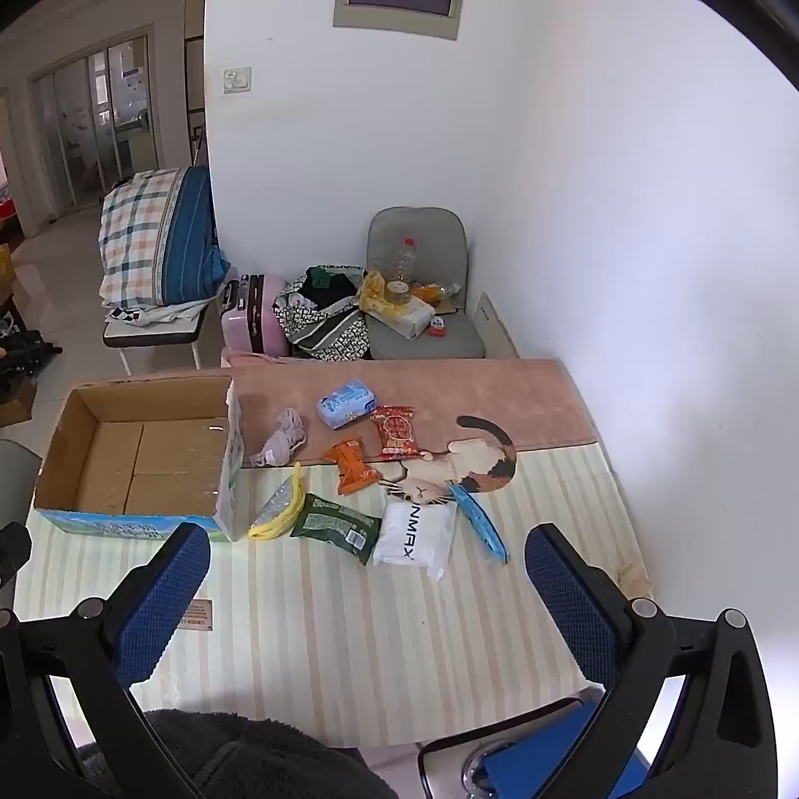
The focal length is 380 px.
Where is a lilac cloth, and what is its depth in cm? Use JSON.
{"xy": [281, 440], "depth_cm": 64.7}
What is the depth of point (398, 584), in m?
0.56
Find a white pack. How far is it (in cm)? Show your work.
Position in the image: (415, 536)
Opposite edges: (382, 523), (452, 541)
Span in pixels = sqrt((452 - 382)**2 + (541 - 523)**2) = 72 px
Actual span ~ 11.4 cm
Distance = focal length * actual span / span in pixels = 380 * 11.4 / 72 = 60.2 cm
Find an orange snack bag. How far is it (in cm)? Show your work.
Position in the image: (353, 466)
Opposite edges: (341, 442), (362, 489)
Span in pixels = sqrt((362 - 341)**2 + (489 - 442)**2) = 51 px
Actual span ~ 8.9 cm
Distance = focal length * actual span / span in pixels = 380 * 8.9 / 51 = 66.3 cm
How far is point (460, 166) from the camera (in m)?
1.14
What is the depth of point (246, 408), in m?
0.73
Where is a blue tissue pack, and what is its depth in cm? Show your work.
Position in the image: (346, 403)
Opposite edges: (321, 418), (372, 392)
Span in pixels = sqrt((372 - 321)**2 + (418 - 392)**2) = 57 px
Actual span ~ 10.8 cm
Distance = focal length * actual span / span in pixels = 380 * 10.8 / 57 = 72.0 cm
